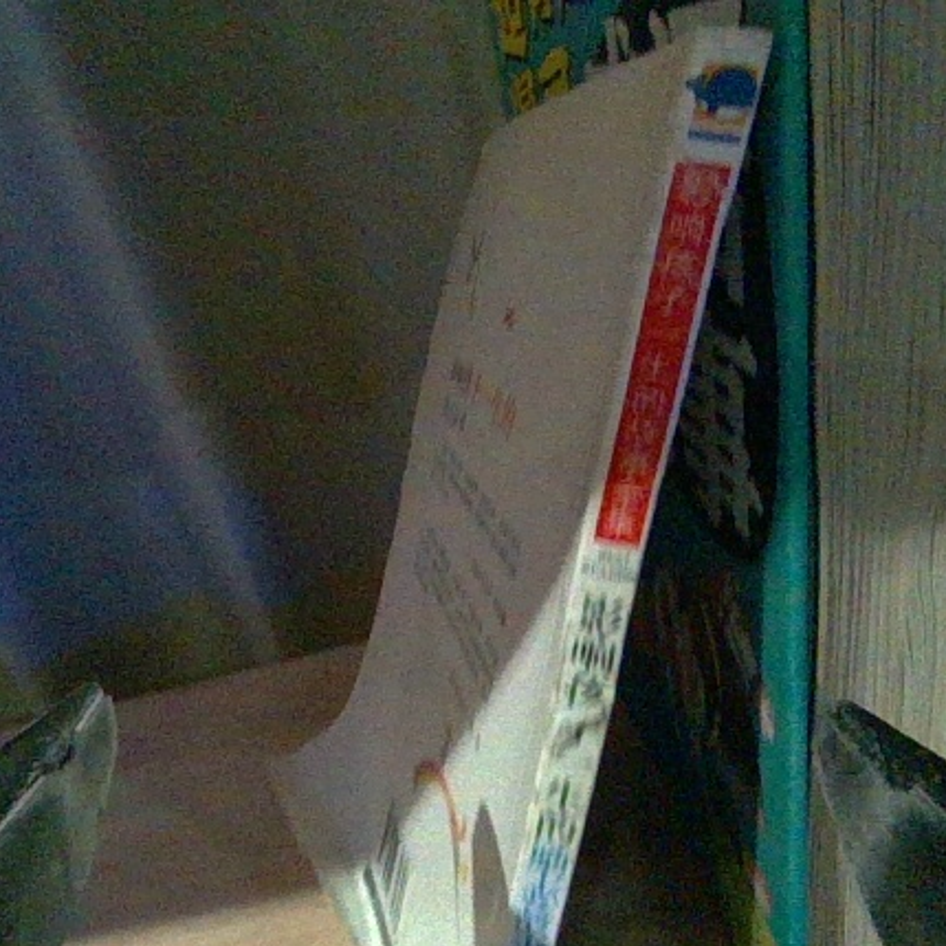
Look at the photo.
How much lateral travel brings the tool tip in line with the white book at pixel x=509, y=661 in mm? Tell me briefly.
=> Approximately 12 mm right.
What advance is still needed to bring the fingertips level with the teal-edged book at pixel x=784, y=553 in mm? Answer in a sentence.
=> That'd be 36 mm.
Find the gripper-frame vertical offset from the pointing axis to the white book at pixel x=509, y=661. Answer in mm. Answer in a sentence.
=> Shift 22 mm down.
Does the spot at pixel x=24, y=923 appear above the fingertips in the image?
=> No.
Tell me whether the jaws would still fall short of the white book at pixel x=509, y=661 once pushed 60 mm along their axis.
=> No
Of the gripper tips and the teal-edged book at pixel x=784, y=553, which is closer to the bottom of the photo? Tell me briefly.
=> The gripper tips are closer to the bottom edge than the teal-edged book at pixel x=784, y=553.
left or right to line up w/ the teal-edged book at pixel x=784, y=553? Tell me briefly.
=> The teal-edged book at pixel x=784, y=553? right.
